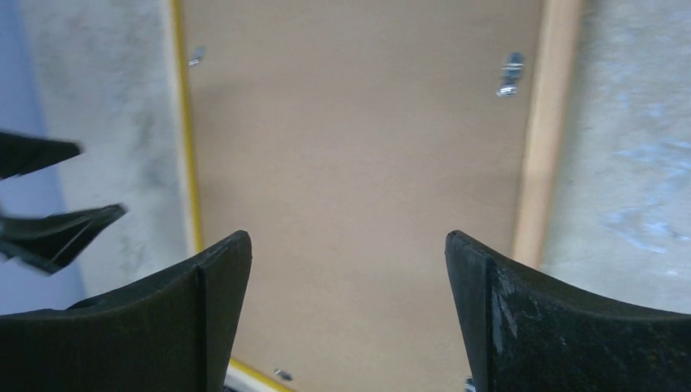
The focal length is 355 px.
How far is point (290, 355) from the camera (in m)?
0.36
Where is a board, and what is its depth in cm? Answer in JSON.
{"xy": [350, 147], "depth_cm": 27.1}
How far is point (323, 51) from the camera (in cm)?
26.6
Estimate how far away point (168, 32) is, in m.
0.36
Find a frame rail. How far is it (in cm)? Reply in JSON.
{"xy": [537, 163], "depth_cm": 20.6}
